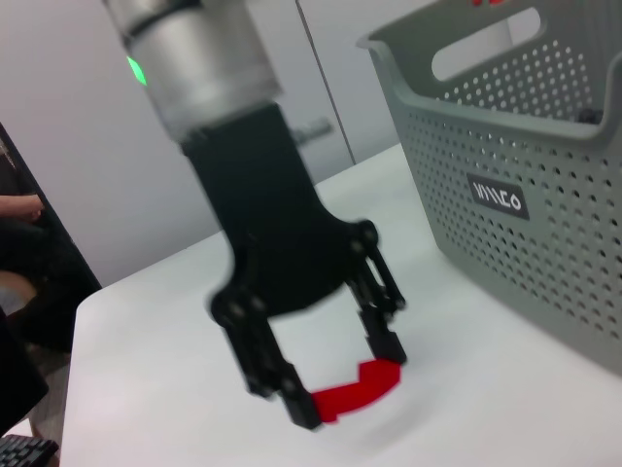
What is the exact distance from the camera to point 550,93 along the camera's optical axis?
21.12 inches

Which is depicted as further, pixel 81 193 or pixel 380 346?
pixel 81 193

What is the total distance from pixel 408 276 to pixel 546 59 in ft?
0.750

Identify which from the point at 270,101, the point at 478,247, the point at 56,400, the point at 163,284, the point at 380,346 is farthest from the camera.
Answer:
the point at 56,400

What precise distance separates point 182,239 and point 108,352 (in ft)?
0.835

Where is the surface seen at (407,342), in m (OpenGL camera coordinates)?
(0.066, -0.077, -0.429)

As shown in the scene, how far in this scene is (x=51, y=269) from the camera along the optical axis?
2.132m

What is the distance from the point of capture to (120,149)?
75.8cm

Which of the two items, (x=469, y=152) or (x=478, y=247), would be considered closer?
(x=469, y=152)

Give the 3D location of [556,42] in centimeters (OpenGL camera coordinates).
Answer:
(21.0, 17.1, -52.2)

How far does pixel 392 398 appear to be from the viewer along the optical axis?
386mm

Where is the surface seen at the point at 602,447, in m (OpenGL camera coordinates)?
(0.144, -0.106, -0.301)

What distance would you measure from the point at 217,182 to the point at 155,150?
0.506 metres

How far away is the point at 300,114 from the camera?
31.44 inches

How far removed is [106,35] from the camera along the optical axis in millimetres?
708

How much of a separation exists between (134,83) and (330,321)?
42.9 cm

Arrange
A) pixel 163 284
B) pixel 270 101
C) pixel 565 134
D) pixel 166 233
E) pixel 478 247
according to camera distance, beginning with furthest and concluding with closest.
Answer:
pixel 166 233, pixel 163 284, pixel 478 247, pixel 270 101, pixel 565 134

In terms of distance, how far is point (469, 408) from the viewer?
0.355 metres

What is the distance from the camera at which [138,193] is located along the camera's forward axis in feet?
2.566

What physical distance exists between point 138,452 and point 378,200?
364 mm

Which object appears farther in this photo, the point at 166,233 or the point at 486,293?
the point at 166,233

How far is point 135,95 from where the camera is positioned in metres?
0.740

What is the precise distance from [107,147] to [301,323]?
403 millimetres
